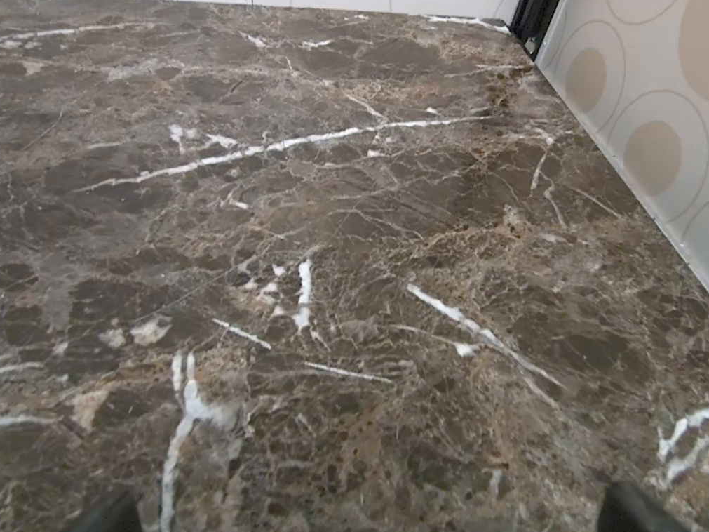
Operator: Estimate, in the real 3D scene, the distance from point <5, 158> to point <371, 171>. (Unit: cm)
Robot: My estimate is 20.7 centimeters.
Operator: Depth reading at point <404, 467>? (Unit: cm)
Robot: Approximately 19.1 centimeters.
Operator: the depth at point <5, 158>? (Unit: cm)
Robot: 26.4 centimeters, roughly.
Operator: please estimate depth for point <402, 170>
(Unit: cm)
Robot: Looks like 30.0 centimeters.
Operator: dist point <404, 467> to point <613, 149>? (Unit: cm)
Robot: About 36.3 centimeters apart.
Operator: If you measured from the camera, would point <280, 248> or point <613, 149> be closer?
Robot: Point <280, 248> sits closer.
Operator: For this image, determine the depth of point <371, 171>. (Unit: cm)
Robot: Roughly 29.5 centimeters.
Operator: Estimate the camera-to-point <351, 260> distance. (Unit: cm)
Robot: That's 25.0 centimeters.
